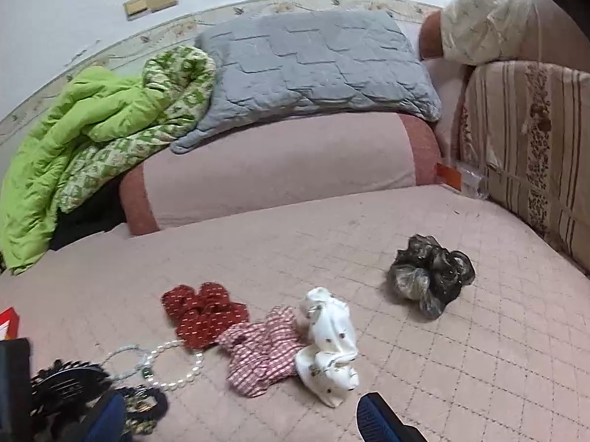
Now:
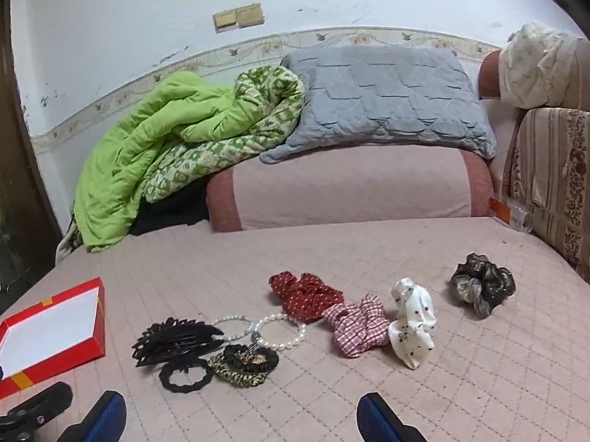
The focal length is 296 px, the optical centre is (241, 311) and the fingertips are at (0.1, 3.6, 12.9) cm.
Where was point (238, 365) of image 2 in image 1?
[125, 413]
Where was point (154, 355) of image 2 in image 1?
[45, 405]
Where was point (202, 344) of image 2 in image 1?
[87, 389]
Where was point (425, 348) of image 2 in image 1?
[342, 390]
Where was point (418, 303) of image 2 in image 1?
[330, 329]
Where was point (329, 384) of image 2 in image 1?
[223, 438]
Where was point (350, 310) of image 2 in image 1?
[249, 334]
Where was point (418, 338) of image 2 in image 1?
[329, 380]
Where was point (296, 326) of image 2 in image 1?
[192, 355]
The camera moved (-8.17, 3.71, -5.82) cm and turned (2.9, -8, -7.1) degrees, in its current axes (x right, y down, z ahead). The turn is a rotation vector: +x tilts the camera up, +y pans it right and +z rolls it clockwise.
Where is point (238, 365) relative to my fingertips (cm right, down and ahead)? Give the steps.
Same point in image 1: (125, 413)
Lens distortion: too large to triangulate
Estimated depth ≈ 29.6 cm
Right of the camera = (x - centre x) × depth / focal length = (238 - 241) × 29.6 / 296 = -0.3 cm
Down from the camera = (y - centre y) × depth / focal length = (365 - 311) × 29.6 / 296 = 5.4 cm
From the fingertips = (right, down, depth) - fingertips = (-0.3, 5.4, 29.6) - (0.1, 3.6, 12.9) = (-0.4, 1.8, 16.7) cm
Would closing now pinch that exact spot? no
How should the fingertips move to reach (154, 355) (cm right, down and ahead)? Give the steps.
Same point in image 1: (45, 405)
Lens distortion: too large to triangulate
Estimated depth ≈ 32.2 cm
Right of the camera ≈ -9.8 cm
Down from the camera ≈ 5.0 cm
From the fingertips = (right, down, depth) - fingertips = (-9.8, 5.0, 32.2) - (0.1, 3.6, 12.9) = (-9.9, 1.4, 19.3) cm
Would closing now pinch that exact spot? no
